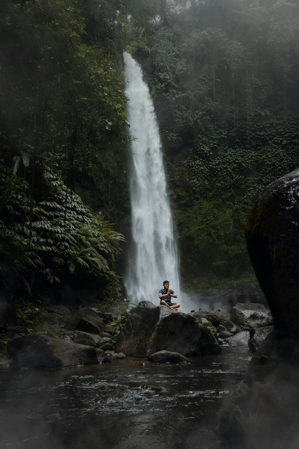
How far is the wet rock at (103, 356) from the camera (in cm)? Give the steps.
Opposite edges: (95, 348), (111, 362)
Actual size ≈ 40.1 cm
Size in pixels = √((111 − 95)² + (362 − 348)²) = 21 px
Focal length ≈ 340 px
Depth = focal length × actual size / size in pixels = 340 × 40.1 / 21 = 649.2 cm
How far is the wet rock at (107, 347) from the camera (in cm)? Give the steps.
Opposite edges: (99, 348), (114, 346)
Actual size ≈ 33.0 cm
Size in pixels = √((114 − 99)² + (348 − 346)²) = 15 px
Depth = focal length × actual size / size in pixels = 340 × 33.0 / 15 = 748.0 cm
